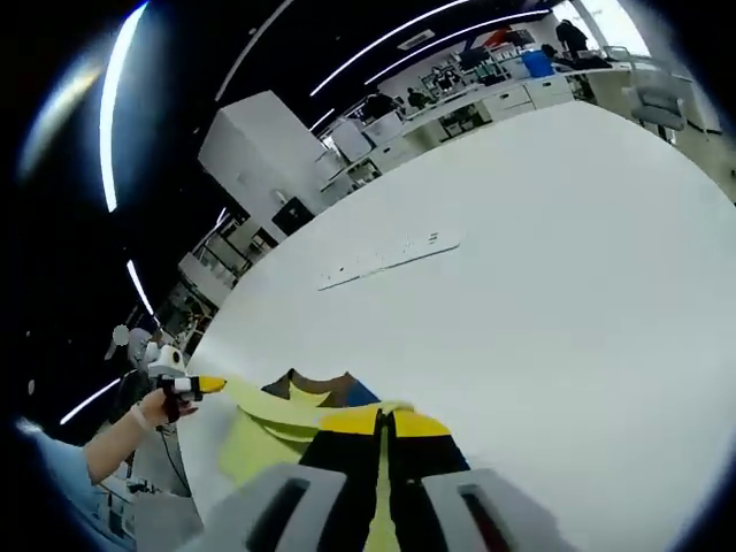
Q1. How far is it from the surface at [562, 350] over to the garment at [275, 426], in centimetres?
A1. 29.3 centimetres

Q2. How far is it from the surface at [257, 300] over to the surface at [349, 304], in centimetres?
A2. 58.6 centimetres

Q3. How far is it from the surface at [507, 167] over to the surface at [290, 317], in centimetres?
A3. 51.3 centimetres

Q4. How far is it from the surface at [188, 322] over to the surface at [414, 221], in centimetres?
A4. 598.4 centimetres

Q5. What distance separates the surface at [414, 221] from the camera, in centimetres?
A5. 41.4 centimetres

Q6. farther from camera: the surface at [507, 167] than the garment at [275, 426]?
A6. yes

